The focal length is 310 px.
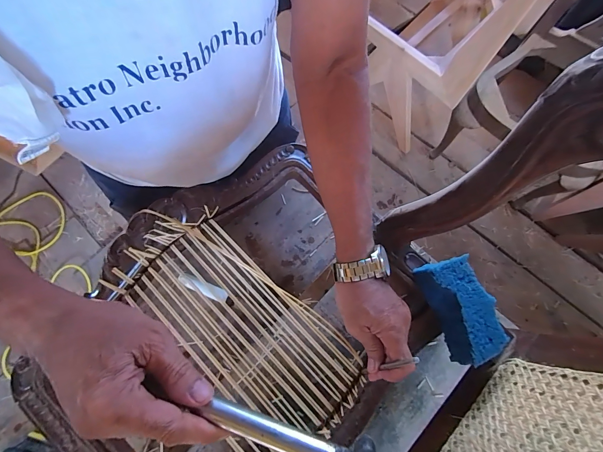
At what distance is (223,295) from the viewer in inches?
17.74

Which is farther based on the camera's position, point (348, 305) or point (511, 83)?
point (511, 83)

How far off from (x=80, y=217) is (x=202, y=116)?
1505 mm

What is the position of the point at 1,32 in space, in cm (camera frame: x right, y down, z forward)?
(-15.1, -9.7, 15.5)

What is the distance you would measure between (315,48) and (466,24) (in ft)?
4.355

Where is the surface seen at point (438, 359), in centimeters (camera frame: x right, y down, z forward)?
(23.8, 23.1, 53.1)

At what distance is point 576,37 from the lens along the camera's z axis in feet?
3.412

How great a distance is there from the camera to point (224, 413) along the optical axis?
24.1 cm

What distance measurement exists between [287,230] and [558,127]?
447 millimetres

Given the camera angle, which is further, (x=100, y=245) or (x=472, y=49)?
(x=100, y=245)

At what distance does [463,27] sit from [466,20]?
0.025 metres

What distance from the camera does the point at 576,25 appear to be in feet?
3.495

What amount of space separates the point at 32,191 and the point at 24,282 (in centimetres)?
161.8

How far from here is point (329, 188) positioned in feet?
1.187

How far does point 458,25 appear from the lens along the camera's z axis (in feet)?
4.216

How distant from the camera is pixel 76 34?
0.573ft

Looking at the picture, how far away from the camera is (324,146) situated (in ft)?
1.144

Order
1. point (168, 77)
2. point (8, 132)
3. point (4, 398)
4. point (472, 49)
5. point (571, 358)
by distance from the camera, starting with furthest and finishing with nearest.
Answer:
point (4, 398)
point (472, 49)
point (571, 358)
point (168, 77)
point (8, 132)

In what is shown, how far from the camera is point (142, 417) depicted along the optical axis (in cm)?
20.9

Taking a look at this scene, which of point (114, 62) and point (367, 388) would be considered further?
point (367, 388)

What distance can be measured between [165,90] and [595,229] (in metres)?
1.869

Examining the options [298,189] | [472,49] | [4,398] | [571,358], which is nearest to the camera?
[571,358]

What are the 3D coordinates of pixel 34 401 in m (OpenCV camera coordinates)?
(-0.338, 0.223, 0.391)
